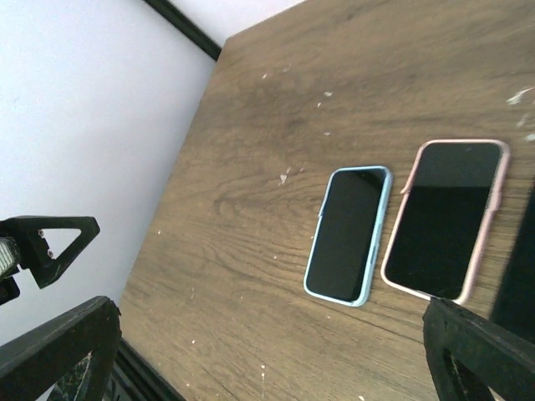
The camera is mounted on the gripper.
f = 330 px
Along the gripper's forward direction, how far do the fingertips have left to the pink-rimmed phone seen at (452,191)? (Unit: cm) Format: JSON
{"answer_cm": 20.1}
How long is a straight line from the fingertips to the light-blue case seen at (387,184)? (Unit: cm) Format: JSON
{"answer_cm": 28.2}
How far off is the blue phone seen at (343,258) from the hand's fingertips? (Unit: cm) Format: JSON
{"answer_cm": 26.5}
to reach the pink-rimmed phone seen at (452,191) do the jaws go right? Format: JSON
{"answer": true}
